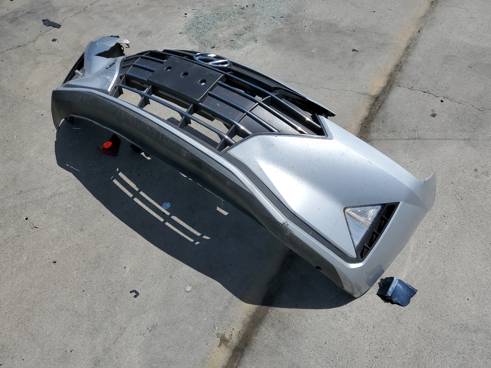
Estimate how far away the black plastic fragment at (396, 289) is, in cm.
122.7
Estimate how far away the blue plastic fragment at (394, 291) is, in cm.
122.7
